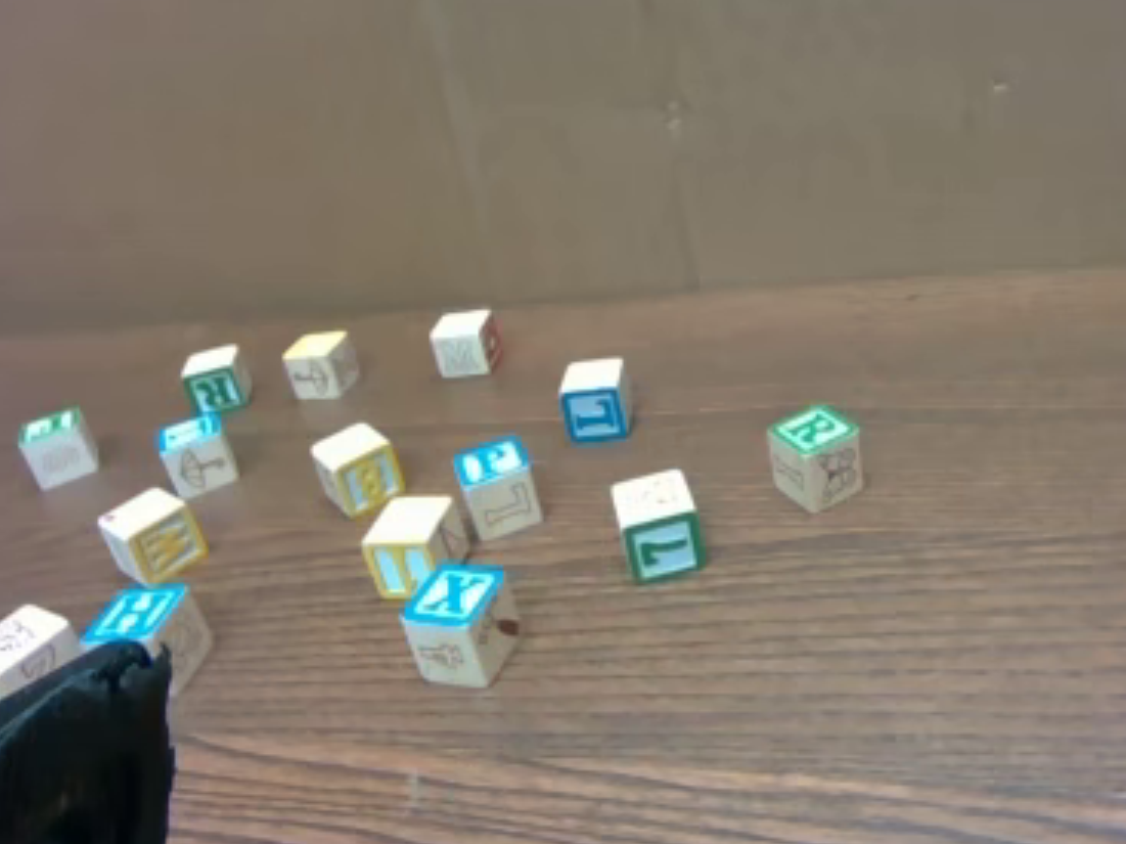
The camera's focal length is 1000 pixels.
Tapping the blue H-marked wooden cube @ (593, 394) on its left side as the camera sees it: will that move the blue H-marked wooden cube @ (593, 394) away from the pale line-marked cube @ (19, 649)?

Yes

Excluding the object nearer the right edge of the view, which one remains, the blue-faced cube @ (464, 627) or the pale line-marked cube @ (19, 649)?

The pale line-marked cube

